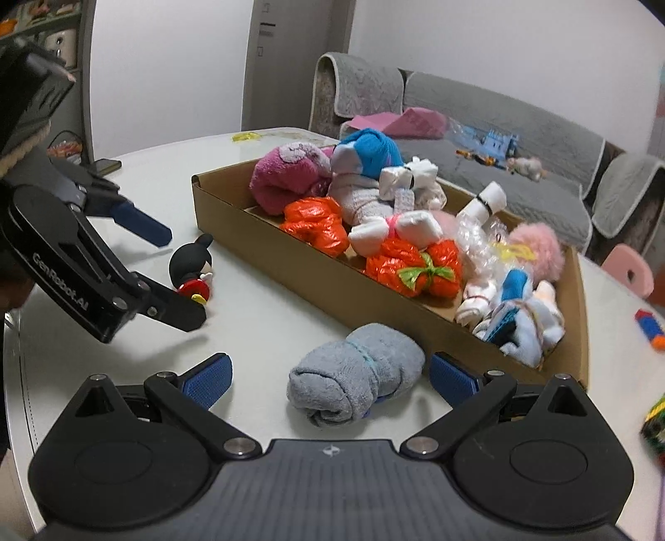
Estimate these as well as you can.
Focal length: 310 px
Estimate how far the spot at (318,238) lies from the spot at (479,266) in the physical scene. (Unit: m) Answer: 0.121 m
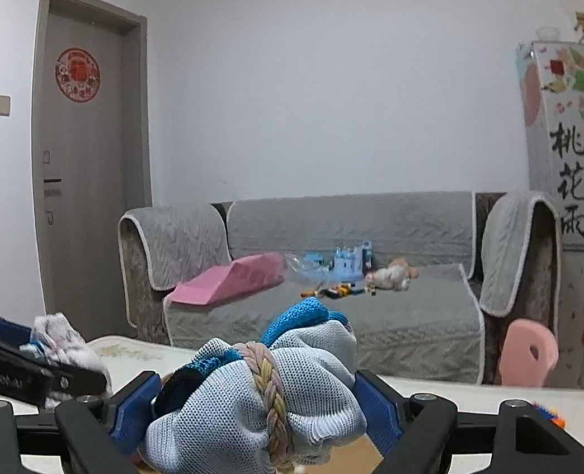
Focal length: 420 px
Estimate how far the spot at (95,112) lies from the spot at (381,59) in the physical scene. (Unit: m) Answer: 1.491 m
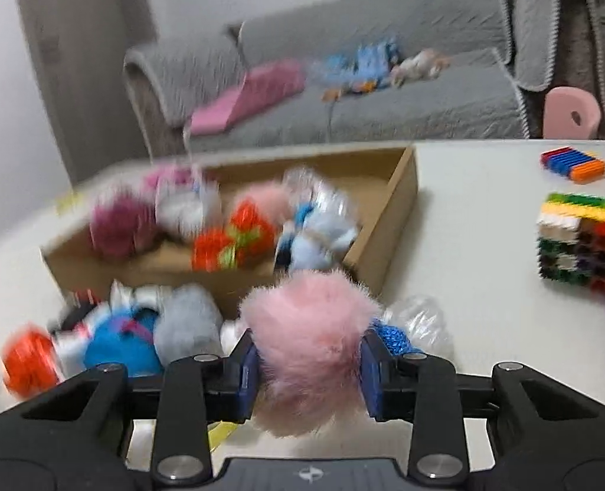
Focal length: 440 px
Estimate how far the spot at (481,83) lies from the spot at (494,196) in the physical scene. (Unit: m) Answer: 0.900 m
